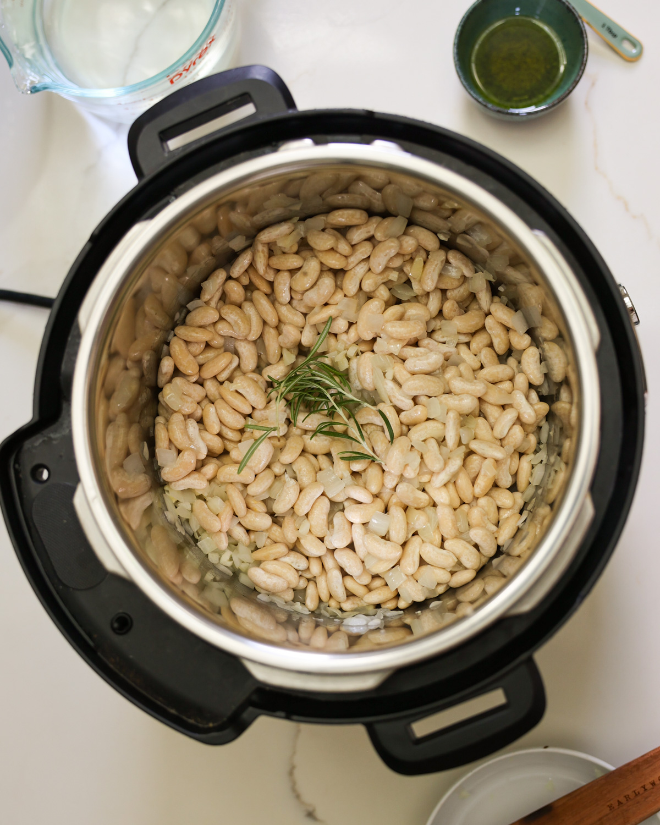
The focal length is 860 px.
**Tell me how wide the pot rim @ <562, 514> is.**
24.3 cm

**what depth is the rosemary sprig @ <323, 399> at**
45.3 cm

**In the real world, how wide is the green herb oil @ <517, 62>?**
5.4 cm

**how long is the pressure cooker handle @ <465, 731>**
7.7 cm

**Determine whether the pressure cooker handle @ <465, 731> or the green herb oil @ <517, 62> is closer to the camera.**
the pressure cooker handle

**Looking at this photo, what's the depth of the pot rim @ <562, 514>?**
38.3 cm

